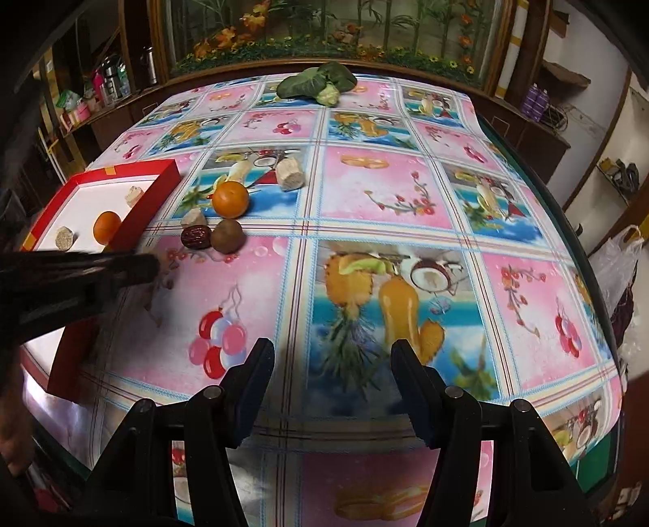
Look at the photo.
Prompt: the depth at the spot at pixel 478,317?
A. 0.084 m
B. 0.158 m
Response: B

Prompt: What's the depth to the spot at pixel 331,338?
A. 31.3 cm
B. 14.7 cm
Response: B

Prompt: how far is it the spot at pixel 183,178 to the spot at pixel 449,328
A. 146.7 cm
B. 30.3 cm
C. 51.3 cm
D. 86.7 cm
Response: B

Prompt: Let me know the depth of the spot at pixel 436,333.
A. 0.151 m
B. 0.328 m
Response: A

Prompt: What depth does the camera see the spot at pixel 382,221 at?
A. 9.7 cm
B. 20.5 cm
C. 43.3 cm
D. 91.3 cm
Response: B

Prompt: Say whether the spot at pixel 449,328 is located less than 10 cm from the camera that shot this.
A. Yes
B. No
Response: B

